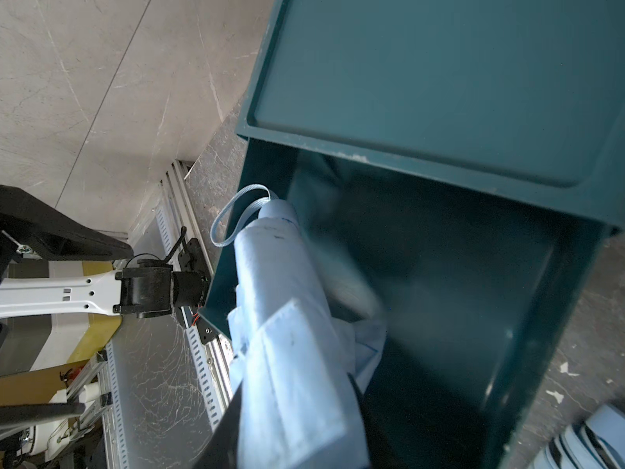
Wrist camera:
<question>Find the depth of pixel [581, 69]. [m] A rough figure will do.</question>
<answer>approximately 0.09 metres</answer>
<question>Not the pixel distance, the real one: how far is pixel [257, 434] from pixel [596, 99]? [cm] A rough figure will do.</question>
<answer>approximately 13 centimetres</answer>
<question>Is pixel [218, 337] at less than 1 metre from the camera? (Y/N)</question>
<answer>Y</answer>
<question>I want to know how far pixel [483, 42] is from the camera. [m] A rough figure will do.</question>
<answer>approximately 0.10 metres</answer>
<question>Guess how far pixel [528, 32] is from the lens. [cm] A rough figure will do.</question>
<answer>approximately 10 centimetres</answer>
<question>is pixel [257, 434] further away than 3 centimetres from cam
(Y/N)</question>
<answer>Y</answer>
